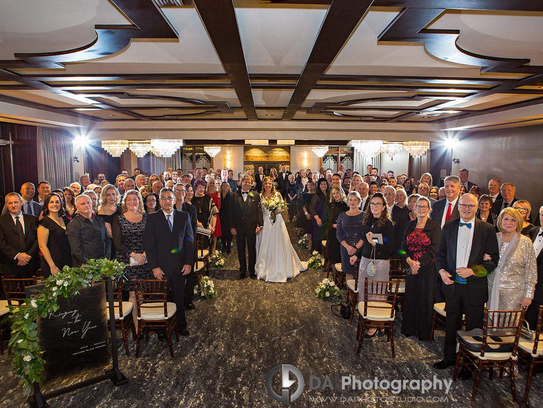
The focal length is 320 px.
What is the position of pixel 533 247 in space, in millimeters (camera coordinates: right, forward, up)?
(2907, 3476, -483)

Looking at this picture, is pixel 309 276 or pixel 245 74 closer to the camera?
pixel 245 74

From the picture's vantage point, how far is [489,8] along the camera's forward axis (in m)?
2.51

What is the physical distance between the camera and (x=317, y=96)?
21.4ft

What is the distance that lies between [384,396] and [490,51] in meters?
3.99

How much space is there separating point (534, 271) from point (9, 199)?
639 cm

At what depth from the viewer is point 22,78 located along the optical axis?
493cm

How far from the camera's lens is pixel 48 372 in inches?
115

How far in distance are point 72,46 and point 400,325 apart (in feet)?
17.9

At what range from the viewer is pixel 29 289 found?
9.23 feet

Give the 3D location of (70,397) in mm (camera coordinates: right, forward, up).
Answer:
(-1957, 3166, -1883)

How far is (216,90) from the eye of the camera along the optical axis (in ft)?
20.0

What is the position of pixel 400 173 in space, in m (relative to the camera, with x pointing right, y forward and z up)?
(7.27, 17.82, 1.72)

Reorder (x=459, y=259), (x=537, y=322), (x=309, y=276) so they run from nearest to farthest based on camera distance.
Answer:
(x=537, y=322), (x=459, y=259), (x=309, y=276)

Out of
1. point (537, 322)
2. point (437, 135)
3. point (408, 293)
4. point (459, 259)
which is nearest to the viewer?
point (537, 322)

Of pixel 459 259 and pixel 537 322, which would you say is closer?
pixel 537 322

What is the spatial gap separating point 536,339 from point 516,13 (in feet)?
9.72

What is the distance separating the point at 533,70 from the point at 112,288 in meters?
5.75

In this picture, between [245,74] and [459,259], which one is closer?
[459,259]

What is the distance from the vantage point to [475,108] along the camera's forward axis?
7648 mm

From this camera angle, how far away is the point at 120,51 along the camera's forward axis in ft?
12.9

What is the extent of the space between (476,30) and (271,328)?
13.8 ft

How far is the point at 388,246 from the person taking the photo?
164 inches
